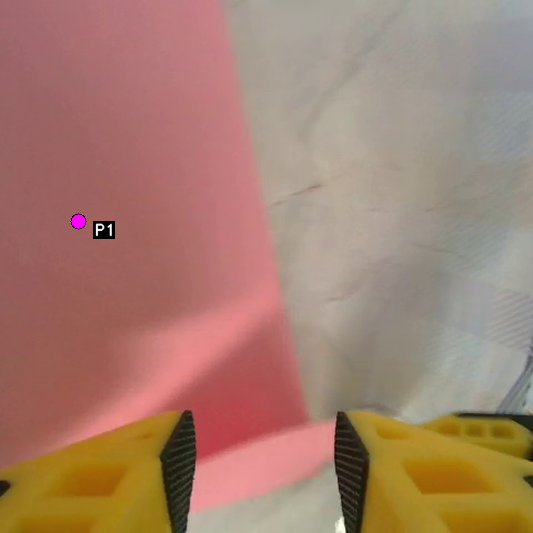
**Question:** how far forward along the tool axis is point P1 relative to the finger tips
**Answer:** 1.5 cm

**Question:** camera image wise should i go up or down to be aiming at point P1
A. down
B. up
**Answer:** B

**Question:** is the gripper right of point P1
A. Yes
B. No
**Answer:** A

